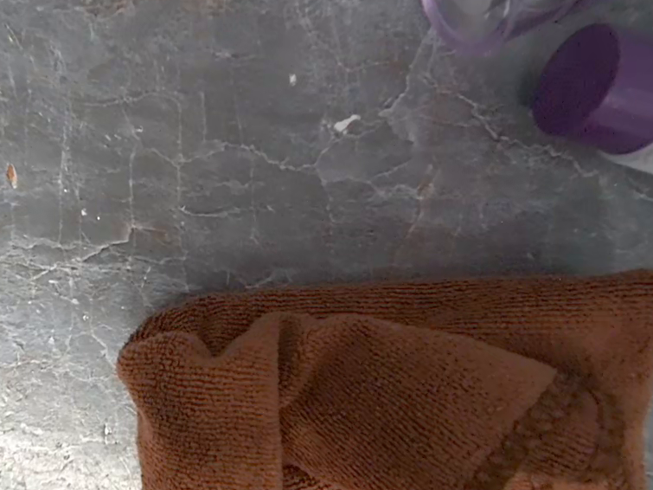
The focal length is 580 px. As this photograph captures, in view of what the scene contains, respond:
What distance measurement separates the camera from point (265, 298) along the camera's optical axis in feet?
0.573

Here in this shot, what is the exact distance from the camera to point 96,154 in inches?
6.58

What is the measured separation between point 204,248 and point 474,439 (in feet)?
0.278

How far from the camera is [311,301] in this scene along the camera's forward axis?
0.177 metres

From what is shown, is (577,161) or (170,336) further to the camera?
(577,161)

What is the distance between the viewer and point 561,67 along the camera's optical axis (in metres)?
0.187

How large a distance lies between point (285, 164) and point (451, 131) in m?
0.049

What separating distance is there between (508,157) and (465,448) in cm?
8.8

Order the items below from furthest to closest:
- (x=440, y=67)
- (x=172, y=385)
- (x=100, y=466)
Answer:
1. (x=440, y=67)
2. (x=100, y=466)
3. (x=172, y=385)

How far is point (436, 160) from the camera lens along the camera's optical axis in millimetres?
195

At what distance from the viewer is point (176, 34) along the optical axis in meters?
0.172

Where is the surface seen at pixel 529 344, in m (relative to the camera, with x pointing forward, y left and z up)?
(0.179, -0.050, -0.025)

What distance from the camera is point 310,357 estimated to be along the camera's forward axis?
159 mm

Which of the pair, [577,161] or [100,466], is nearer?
[100,466]

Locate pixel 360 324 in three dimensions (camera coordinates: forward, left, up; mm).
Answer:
(162, -7, -19)

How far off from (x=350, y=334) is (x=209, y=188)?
0.189ft

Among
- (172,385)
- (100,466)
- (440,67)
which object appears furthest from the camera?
(440,67)

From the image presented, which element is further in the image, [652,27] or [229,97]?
[652,27]

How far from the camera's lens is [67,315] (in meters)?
0.167

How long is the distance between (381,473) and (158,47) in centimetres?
12.4

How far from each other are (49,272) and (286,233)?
0.074 metres

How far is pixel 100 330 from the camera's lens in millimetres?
170

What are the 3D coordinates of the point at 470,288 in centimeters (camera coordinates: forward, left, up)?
(18.6, -3.7, -1.2)
